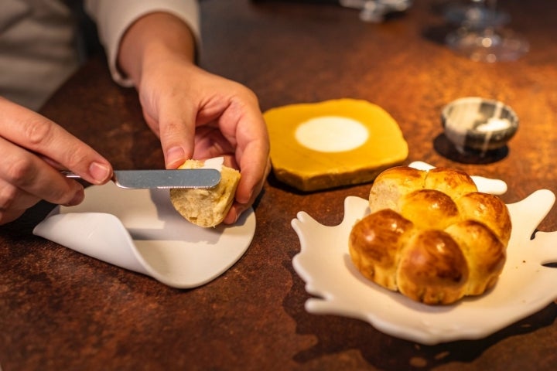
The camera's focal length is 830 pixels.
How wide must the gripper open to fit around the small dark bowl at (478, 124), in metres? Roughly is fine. 0.07 m or so.
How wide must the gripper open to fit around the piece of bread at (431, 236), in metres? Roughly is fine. 0.10 m or so.
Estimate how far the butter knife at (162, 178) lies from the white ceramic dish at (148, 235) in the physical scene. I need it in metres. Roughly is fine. Best guess: 0.05 m.
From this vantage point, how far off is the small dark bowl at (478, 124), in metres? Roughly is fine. It's about 0.76 m away.
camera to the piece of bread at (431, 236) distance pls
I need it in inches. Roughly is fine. Roughly 22 in.
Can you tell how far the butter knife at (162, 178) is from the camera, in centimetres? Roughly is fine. Somewhere near 61 cm.
